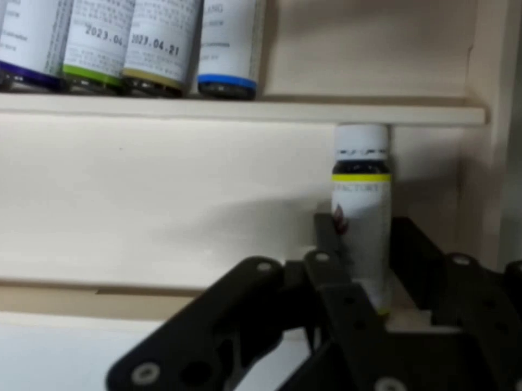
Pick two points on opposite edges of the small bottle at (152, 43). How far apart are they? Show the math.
True span ≈ 2.3 cm
Edges: (129, 40), (190, 50)
Span in the image = √((190 - 129)² + (50 - 40)²) = 62 px
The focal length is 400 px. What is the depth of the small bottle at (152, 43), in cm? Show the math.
Distance = focal length × true span / span in the image = 400 × 2.3 / 62 = 14.8 cm
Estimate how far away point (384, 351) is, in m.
0.078
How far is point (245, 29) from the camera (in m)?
0.153
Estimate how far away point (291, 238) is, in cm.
18.1
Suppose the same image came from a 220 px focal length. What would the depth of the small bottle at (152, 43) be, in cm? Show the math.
Distance = focal length × true span / span in the image = 220 × 2.3 / 62 = 8.2 cm
